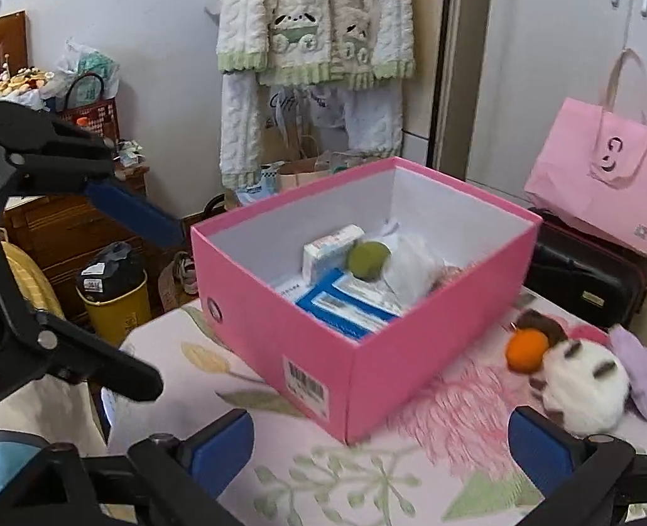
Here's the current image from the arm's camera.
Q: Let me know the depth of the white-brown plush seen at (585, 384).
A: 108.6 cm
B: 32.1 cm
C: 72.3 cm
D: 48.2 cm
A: B: 32.1 cm
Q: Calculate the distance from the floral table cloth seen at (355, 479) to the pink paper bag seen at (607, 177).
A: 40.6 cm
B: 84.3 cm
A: B: 84.3 cm
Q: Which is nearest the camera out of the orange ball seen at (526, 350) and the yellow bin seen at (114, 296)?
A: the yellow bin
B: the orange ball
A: B: the orange ball
